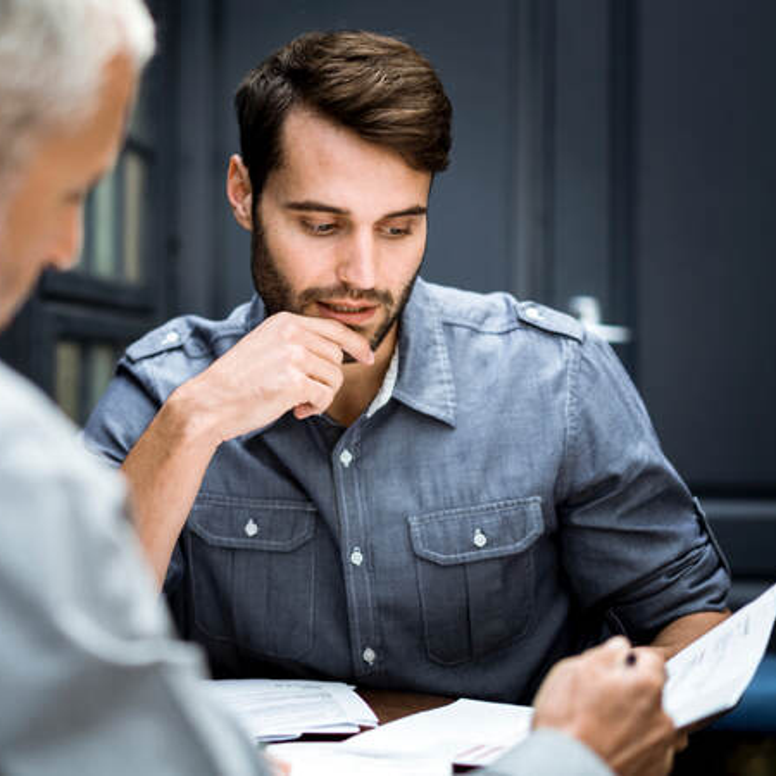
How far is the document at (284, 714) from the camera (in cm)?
113.1
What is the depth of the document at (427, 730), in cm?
101.7
